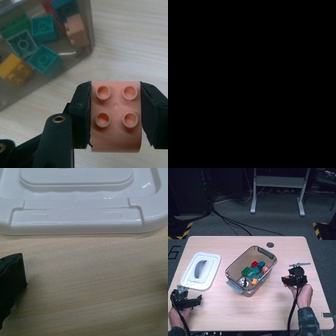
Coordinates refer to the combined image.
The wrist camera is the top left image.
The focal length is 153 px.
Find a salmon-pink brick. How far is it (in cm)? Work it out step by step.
Position in the image: (115, 115)
Edges: (115, 81), (115, 152)
Size in pixels = 152 - 81 = 71 px
Actual size ≈ 4.6 cm
Depth = focal length × actual size / size in pixels = 153 × 4.6 / 71 = 9.9 cm
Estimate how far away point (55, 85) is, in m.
0.215
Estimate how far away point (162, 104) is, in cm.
7.5
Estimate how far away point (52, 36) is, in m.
0.149
